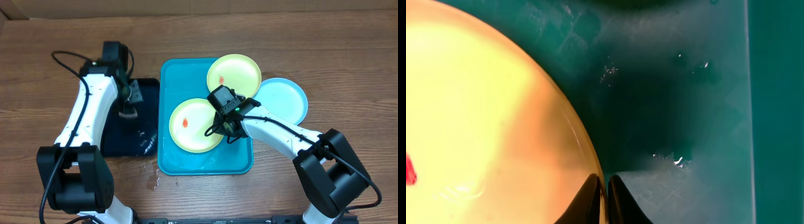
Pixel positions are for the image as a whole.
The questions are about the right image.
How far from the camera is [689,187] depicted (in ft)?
0.34

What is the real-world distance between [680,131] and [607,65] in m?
0.05

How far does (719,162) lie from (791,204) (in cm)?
3.5

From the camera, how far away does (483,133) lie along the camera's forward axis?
0.10m

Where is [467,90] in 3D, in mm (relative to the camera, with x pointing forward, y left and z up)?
(97, 66, 10)

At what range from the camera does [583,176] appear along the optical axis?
104 mm

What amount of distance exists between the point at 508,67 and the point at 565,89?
0.092ft

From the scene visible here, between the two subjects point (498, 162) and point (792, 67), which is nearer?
point (792, 67)

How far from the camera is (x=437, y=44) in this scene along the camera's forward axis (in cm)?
9.4

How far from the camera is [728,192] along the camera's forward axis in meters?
0.10

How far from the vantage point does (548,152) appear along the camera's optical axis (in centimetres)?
10.2

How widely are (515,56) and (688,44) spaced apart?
8.0 cm

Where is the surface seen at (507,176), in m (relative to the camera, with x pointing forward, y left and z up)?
(0.105, 0.050, -0.034)

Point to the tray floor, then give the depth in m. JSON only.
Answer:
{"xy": [685, 93], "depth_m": 0.093}

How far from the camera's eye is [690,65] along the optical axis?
90mm

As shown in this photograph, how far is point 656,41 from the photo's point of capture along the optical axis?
0.296ft
